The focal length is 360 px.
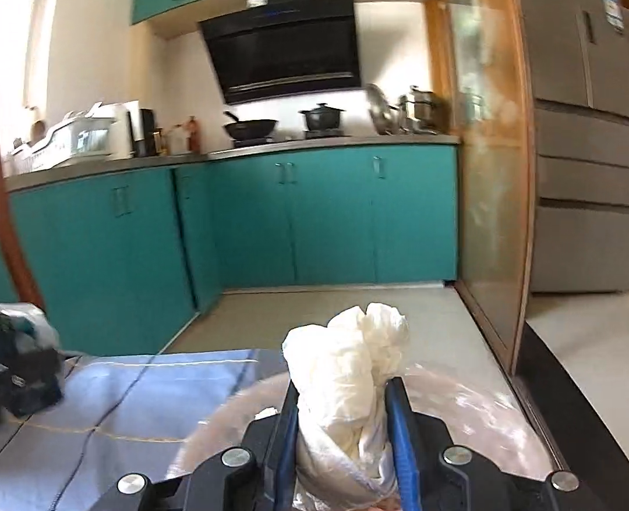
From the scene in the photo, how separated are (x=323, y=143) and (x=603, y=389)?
1602mm

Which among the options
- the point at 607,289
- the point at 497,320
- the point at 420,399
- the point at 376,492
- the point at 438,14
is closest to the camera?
the point at 376,492

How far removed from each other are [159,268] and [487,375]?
1.302 metres

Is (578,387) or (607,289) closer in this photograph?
(578,387)

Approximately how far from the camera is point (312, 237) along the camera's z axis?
184.9 centimetres

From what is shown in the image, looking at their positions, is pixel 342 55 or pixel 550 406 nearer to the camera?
pixel 550 406

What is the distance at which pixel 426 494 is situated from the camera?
0.060 metres

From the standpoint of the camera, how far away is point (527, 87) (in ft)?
2.560

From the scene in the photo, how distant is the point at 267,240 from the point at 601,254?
1.811m

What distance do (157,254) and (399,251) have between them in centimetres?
115.8

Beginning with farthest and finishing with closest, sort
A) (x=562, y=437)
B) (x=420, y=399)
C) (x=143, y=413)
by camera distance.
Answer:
1. (x=562, y=437)
2. (x=143, y=413)
3. (x=420, y=399)

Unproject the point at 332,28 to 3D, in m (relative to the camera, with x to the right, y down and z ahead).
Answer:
(0.067, -1.309, 1.762)

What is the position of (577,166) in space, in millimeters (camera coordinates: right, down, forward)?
(1263, -487, 1377)

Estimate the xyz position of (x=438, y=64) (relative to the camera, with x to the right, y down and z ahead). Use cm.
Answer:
(73.4, -122.8, 193.2)

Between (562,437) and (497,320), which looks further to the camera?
(497,320)

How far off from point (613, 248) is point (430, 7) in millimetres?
1846

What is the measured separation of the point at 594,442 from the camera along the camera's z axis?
24.91 inches

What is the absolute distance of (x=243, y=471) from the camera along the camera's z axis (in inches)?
2.71

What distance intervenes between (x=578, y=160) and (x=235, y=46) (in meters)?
1.980

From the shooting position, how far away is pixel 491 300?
125.3 centimetres

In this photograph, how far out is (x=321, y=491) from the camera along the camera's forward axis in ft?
0.290

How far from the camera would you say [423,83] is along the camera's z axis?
2.040 m

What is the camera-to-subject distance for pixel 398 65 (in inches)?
80.38
